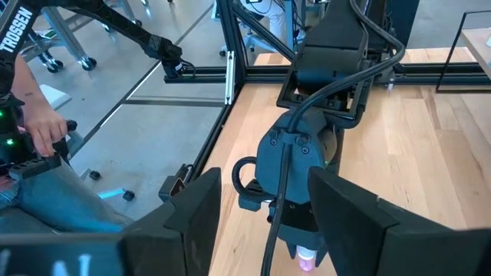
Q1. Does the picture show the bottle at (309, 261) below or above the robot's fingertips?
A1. The bottle at (309, 261) appears below the robot's fingertips in the picture.

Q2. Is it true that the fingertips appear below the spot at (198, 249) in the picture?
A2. No.

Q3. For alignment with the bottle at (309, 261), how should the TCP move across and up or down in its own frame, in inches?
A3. You'd move 3.2 in right and 9.1 in down.

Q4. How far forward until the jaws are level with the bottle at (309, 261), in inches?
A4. 6.6 in more.

